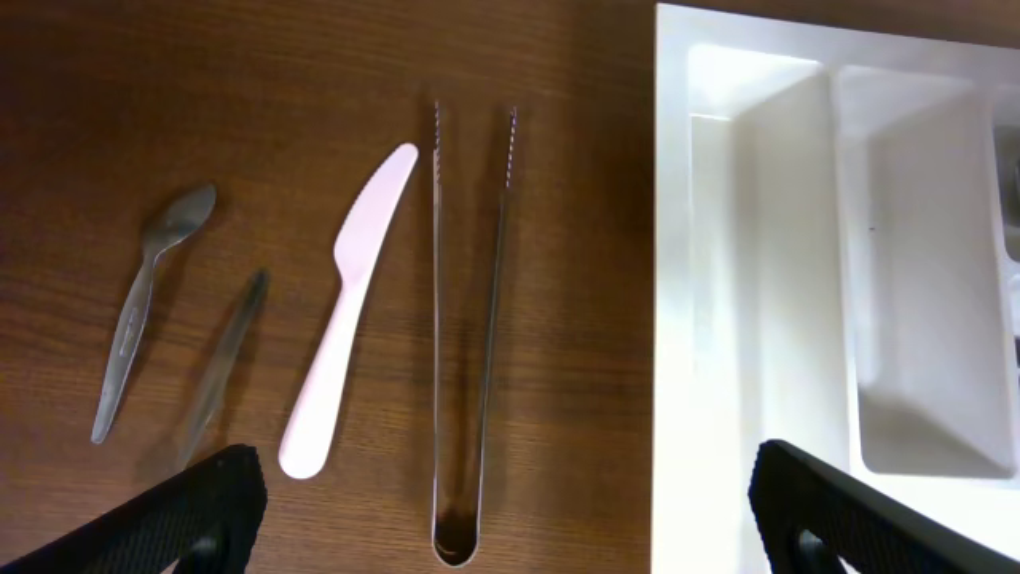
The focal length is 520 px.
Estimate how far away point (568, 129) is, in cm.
28.8
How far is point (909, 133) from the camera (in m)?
0.289
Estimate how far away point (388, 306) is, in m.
0.260
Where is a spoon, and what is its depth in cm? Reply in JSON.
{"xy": [137, 319], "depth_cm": 24.5}
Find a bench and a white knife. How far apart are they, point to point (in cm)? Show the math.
Bench: pixel (319, 64), depth ~ 27.9 cm
White knife: pixel (345, 319), depth ~ 25.2 cm
Offset in the image plane ~ 13.8 cm
Depth offset = 27.9 - 25.2 = 2.7 cm
Straight-line distance = sqrt(offset in the image plane**2 + depth offset**2) = sqrt(13.8**2 + 2.7**2) = 14.1 cm
